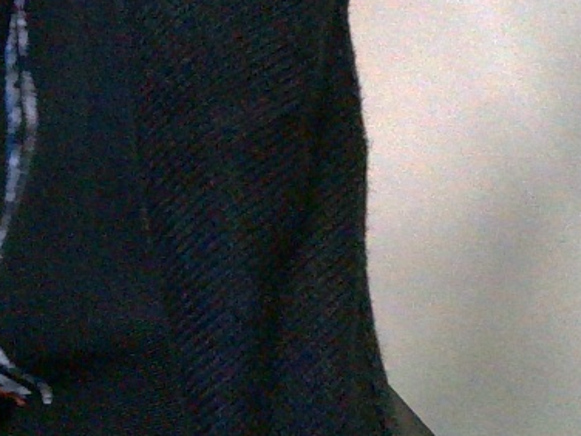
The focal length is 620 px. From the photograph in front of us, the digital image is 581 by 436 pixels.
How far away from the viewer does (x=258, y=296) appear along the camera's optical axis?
0.06 meters

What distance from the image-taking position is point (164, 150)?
0.06m

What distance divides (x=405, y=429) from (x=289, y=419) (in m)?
0.02

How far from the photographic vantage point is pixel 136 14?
60 mm

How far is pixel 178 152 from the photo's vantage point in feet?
0.20

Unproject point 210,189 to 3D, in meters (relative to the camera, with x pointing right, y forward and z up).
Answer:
(-0.008, 0.062, 0.003)

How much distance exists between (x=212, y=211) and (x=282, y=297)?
12 millimetres

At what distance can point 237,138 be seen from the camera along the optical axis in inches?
2.43

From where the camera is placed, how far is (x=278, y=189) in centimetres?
6.3

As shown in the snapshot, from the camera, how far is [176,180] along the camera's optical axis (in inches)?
2.41

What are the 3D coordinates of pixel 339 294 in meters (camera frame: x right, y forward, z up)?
(0.005, 0.065, -0.008)

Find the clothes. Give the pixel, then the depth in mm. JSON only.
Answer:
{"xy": [197, 143], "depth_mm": 61}

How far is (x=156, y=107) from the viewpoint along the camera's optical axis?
60 millimetres
